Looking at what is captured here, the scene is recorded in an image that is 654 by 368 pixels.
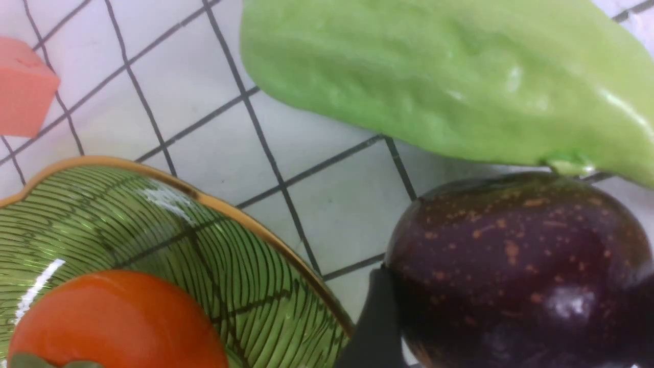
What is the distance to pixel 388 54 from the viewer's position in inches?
4.73

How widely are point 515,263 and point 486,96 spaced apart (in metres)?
0.04

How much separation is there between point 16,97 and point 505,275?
0.24 metres

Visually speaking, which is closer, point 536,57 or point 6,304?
point 536,57

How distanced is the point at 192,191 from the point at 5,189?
0.17m

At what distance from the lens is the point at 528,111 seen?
0.11 metres

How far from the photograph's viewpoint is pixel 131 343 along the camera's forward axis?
0.16 meters

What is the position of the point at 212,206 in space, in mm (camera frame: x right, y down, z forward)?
(-43, 5, 159)

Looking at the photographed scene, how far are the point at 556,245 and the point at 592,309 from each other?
0.043ft

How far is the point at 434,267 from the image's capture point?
0.320ft

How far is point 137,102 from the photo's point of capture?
0.22 meters

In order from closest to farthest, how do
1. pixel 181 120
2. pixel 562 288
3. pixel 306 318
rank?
pixel 562 288 → pixel 306 318 → pixel 181 120

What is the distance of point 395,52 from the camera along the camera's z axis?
0.12m

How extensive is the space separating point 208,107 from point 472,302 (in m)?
0.15

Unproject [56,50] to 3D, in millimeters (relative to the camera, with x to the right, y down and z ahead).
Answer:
(-143, -72, 238)

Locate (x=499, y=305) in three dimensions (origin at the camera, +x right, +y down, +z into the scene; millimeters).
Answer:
(31, 22, 89)

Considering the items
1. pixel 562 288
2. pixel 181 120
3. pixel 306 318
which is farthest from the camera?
pixel 181 120

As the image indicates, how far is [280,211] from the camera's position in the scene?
191 mm

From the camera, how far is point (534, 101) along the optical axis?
0.356ft

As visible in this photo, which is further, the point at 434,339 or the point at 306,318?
the point at 306,318

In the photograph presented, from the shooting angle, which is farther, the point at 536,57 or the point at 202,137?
the point at 202,137

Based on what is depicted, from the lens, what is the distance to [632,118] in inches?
4.07

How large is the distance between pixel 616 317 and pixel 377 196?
0.10 meters
